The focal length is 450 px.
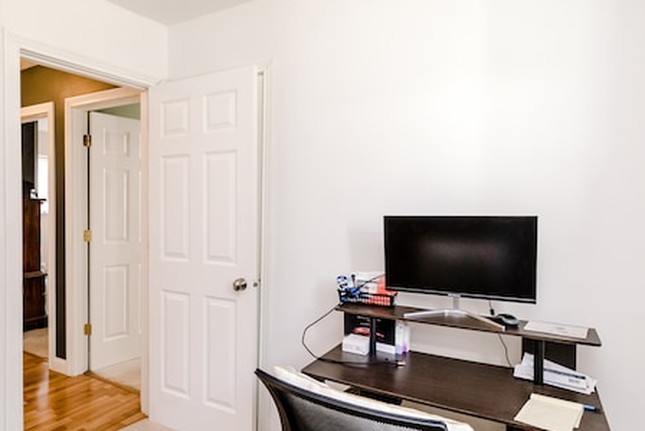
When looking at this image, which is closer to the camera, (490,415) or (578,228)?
(490,415)

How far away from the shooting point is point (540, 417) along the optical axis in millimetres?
1438

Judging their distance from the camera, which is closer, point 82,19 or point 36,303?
point 82,19

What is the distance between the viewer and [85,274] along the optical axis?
3366mm

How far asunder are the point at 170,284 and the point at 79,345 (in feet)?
4.52

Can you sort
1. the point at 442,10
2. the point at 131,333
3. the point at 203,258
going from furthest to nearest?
the point at 131,333 > the point at 203,258 > the point at 442,10

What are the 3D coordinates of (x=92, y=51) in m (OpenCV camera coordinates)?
(-1.27, -0.90, 2.39)

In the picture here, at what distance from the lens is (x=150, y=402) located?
2704mm

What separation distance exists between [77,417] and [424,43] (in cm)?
291

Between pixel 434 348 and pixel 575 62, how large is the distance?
129 centimetres

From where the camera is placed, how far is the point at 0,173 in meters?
1.96

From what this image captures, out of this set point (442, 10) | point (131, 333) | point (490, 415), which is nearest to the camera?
point (490, 415)

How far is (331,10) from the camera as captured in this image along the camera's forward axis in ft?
7.66

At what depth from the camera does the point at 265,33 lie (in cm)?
251

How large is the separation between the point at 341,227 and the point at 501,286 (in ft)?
2.62

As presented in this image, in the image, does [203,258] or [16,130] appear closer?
[16,130]

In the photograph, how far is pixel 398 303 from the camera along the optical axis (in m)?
2.16

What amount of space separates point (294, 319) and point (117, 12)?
6.63 feet

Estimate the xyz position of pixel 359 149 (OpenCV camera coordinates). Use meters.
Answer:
(0.17, -0.32, 2.27)

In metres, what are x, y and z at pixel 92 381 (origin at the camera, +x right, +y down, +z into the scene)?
(-1.77, 1.28, 3.25)

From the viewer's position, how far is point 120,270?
3611 mm

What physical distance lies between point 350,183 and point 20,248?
1.67 metres

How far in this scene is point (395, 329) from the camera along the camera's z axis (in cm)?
202
